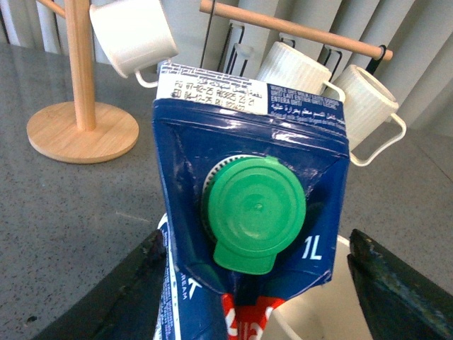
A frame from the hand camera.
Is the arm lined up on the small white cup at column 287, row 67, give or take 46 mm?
no
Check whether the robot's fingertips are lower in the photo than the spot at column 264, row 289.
no
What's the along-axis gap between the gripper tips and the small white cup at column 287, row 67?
~241 mm
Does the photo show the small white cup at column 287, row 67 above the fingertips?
yes
